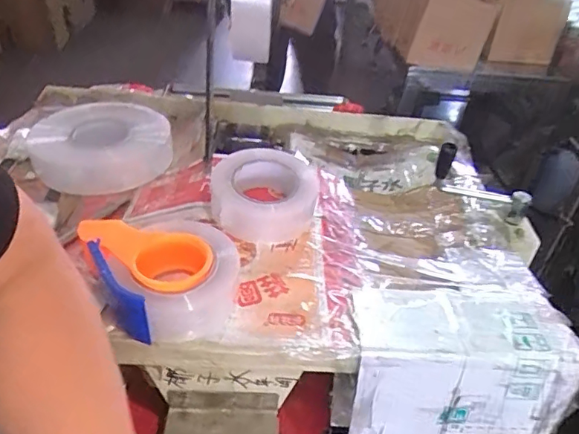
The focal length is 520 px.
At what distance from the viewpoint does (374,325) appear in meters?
0.522

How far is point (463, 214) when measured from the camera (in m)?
0.709

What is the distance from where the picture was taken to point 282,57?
5.749ft

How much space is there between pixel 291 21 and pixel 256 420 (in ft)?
4.155

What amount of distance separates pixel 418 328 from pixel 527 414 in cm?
15.1

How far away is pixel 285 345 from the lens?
496mm

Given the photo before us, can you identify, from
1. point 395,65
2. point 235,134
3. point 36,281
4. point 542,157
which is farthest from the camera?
point 395,65

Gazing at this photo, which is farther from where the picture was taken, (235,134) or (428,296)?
(235,134)

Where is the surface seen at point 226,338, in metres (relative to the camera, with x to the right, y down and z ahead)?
(-0.060, 0.116, 0.494)

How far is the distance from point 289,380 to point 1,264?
0.987 feet

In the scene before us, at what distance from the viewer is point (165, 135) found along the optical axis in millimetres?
738

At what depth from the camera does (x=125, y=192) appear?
27.00 inches

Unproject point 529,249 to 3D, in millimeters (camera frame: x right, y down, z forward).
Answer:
(326, 44, 689)

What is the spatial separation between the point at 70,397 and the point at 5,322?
0.067 meters

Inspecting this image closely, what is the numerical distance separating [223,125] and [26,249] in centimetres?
42.1

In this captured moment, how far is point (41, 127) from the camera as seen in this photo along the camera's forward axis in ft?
2.219

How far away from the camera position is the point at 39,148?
675 millimetres

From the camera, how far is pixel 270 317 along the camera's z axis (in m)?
0.521

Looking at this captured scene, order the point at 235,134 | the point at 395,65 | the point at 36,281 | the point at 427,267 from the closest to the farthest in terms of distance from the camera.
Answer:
the point at 36,281, the point at 427,267, the point at 235,134, the point at 395,65

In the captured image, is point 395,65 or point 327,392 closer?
point 327,392

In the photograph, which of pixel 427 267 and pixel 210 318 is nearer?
pixel 210 318

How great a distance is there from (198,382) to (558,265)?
1.045 metres

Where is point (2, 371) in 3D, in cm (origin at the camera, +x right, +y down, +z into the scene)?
(-19.2, 10.4, 35.3)
